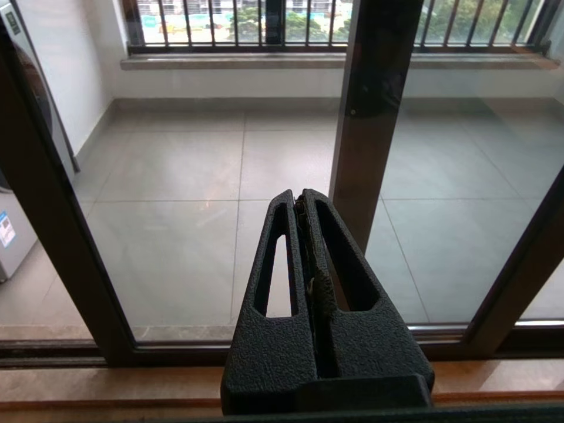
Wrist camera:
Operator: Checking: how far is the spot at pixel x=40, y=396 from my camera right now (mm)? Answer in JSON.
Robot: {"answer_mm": 943}
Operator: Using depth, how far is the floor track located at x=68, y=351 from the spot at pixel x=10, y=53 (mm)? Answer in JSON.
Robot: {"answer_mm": 852}
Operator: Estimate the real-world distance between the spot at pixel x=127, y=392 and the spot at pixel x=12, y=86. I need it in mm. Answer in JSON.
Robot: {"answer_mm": 786}
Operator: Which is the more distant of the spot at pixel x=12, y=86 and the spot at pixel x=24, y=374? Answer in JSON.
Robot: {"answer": "spot at pixel x=24, y=374"}
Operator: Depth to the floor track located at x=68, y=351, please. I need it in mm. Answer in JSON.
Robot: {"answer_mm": 1031}
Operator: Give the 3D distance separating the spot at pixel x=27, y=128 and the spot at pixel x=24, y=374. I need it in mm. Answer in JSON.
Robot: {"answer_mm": 795}
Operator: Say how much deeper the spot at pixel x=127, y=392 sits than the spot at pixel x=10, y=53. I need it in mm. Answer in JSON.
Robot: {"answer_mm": 481}
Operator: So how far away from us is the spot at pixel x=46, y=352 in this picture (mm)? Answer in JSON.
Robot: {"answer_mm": 1032}
